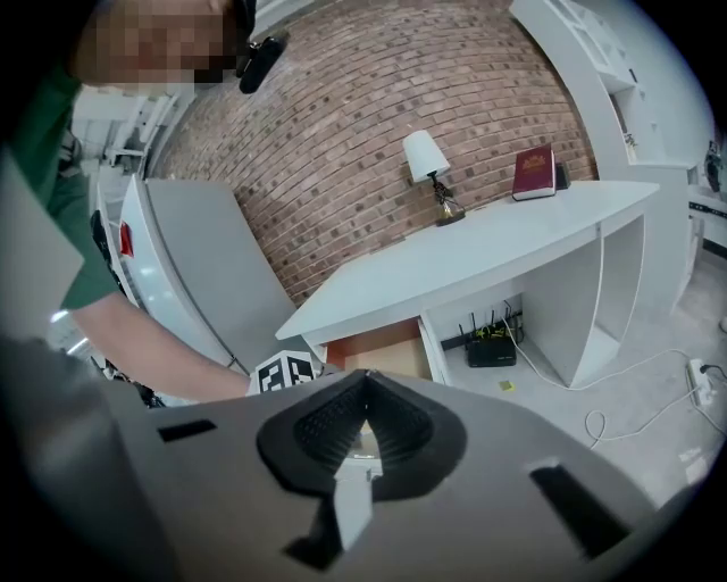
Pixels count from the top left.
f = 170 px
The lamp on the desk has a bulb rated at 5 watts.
In this picture, how far from the camera is the lamp at (x=429, y=168), in millimeters? Roughly is fine. Write numbers in words. Answer: five hundred thirty-four millimetres
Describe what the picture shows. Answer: A wide-angle view from a gripper shows a white desk with an open drawer, a lamp and a book on top, a brick-patterned wall behind it and a person at the left.
Compute the depth of the spot at (x=319, y=271) in camera coordinates. Measure in millimeters. Roughly is fine. Write numbers in words. Answer: nine hundred sixty-three millimetres
Which of the desk at (x=476, y=244) and the black router at (x=491, y=348) is the camera farther from? Answer: the black router
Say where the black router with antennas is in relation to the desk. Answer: The black router is on the floor under the desk.
Order the spot at (x=304, y=199) and the spot at (x=407, y=140) by distance to the camera: which is closest? Answer: the spot at (x=407, y=140)
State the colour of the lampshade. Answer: White
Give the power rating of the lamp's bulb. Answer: The lamp's bulb is rated at 5 watts.
